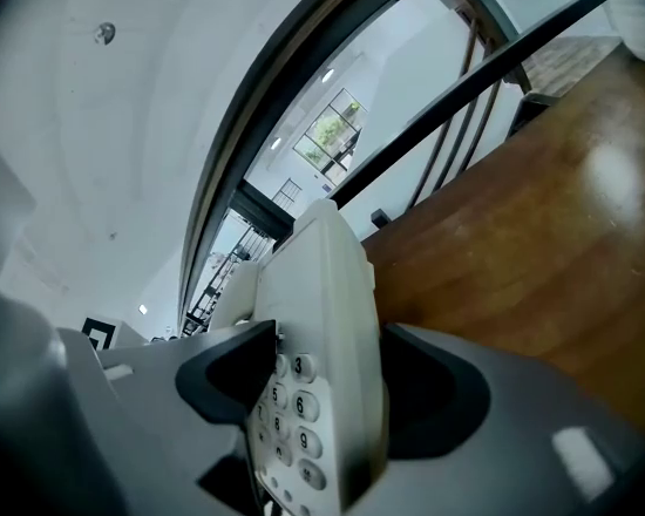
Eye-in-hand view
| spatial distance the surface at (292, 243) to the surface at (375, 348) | 8.0 cm |
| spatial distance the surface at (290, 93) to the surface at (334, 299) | 32.4 cm |
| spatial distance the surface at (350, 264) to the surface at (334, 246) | 1.2 cm |
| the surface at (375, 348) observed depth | 9.0 cm |
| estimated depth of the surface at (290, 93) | 21.8 cm |
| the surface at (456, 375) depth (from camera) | 4.2 cm |
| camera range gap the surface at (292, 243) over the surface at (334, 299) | 3.5 cm |
